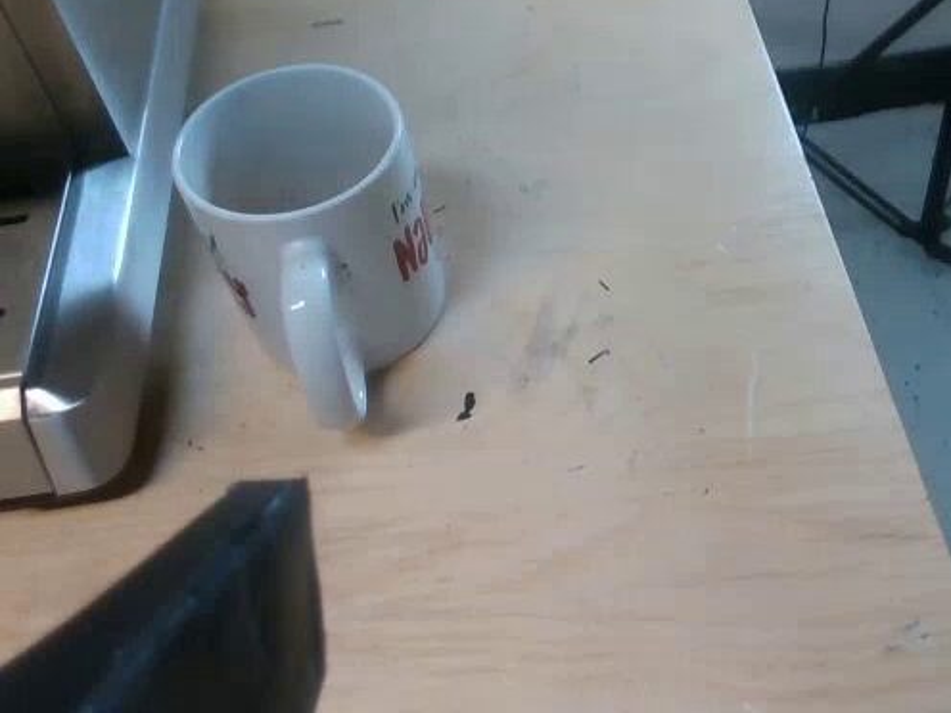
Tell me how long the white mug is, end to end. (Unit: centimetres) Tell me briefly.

Estimated 12.3 centimetres.

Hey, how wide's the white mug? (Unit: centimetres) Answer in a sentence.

I'd estimate 7.8 centimetres.

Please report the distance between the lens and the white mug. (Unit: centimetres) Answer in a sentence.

Its depth is about 40.3 centimetres.

